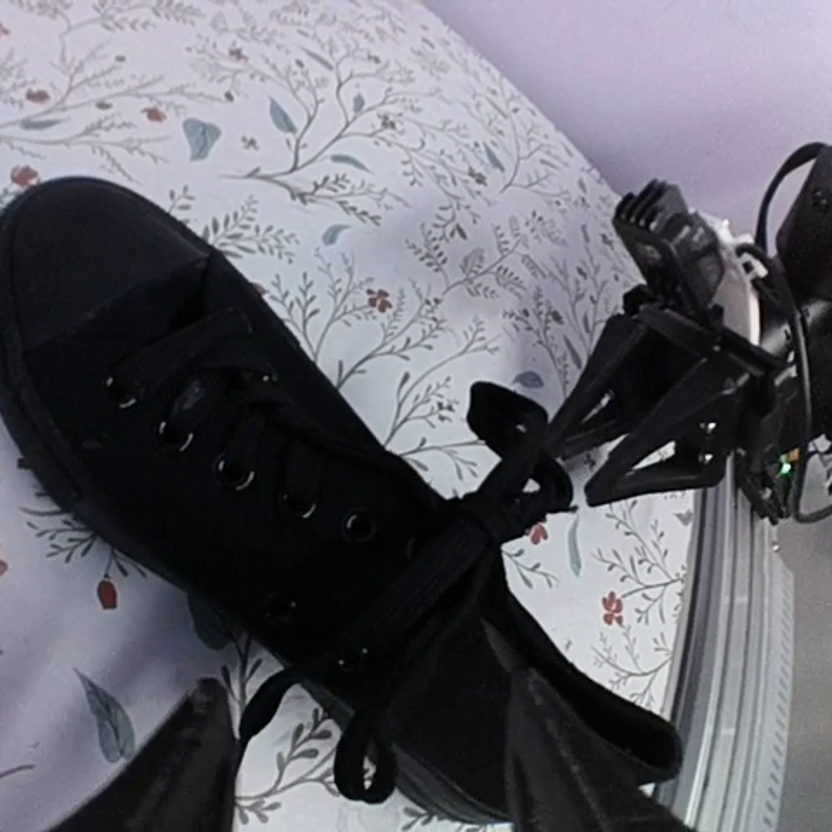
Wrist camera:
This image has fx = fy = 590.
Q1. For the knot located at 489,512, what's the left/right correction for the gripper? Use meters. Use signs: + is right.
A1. +0.028

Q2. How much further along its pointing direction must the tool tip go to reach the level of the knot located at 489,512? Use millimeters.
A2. 51

